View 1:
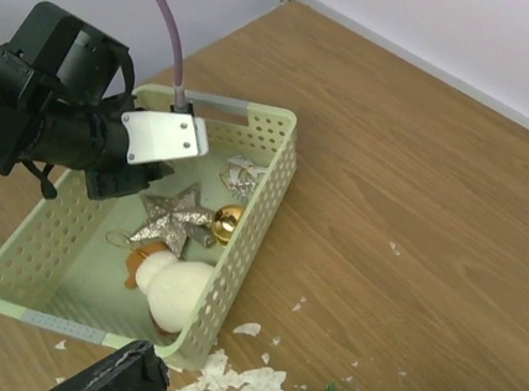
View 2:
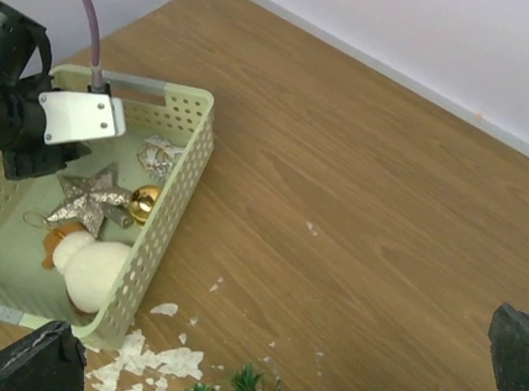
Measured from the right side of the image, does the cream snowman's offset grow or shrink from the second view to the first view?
Shrink
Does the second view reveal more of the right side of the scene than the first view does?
Yes
